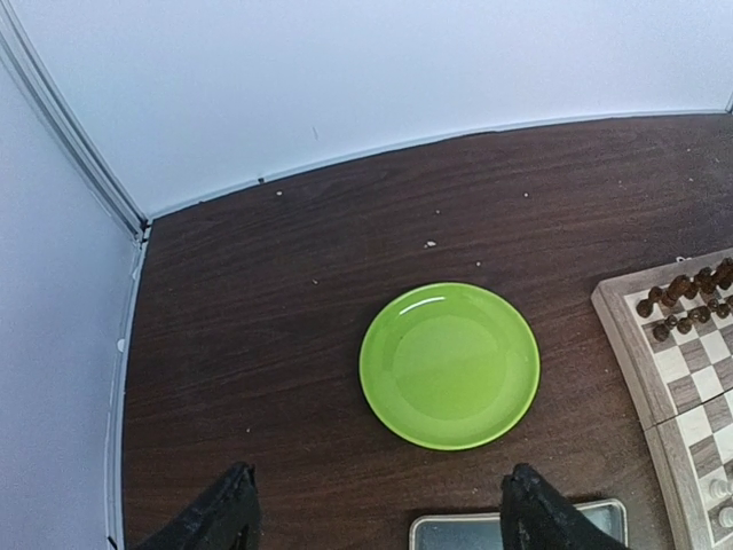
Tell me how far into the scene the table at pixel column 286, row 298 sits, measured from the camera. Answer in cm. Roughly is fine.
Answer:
39 centimeters
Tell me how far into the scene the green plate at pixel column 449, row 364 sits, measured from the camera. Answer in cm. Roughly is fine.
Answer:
32 centimeters
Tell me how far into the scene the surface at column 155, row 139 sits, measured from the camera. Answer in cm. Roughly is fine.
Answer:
44 centimeters
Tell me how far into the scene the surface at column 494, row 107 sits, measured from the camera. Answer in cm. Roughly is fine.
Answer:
50 centimeters
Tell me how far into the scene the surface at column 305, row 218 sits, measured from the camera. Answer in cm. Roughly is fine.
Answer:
45 centimeters
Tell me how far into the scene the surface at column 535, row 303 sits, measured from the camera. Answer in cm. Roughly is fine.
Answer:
35 centimeters
